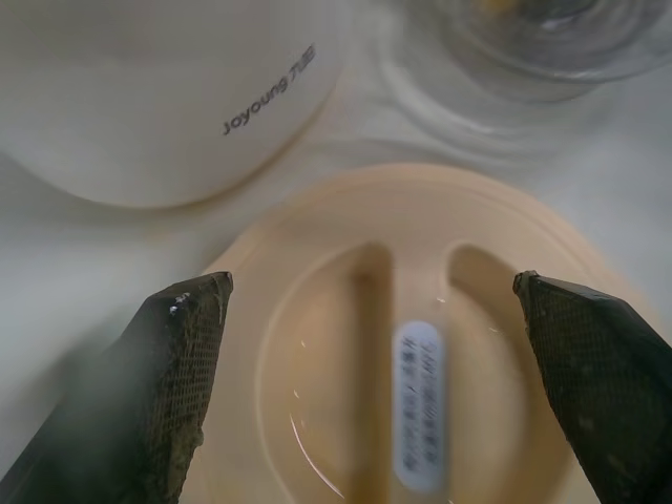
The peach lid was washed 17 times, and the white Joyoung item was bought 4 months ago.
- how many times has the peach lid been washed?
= The peach lid has been washed 17 times.
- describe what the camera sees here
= Two dark, mesh-textured gripper fingers are poised over a round peach lid with a white label strip, with a white Joyoung-branded item and a clear container behind it on a pale surface.
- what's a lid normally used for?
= A lid is used to cover a container and keep its contents in.
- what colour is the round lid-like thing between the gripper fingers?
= It's a pale peach or beige colour.
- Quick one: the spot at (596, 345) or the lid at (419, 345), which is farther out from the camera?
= lid at (419, 345)
